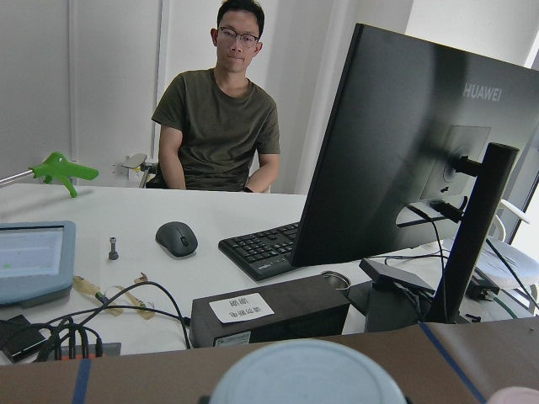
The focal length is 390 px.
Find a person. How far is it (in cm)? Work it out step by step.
Position in the image: (221, 126)
Edges: (164, 93), (271, 97)
Span in pixels = √((271 - 164)² + (97 - 93)²) = 107 px
Physical span ≈ 42.5 cm
Depth = focal length × physical span / span in pixels = 390 × 42.5 / 107 = 154.9 cm
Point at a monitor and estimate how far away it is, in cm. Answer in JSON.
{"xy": [405, 160], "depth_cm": 53.9}
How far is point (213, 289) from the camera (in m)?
0.69
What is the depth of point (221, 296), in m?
0.56
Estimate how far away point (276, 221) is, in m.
0.98
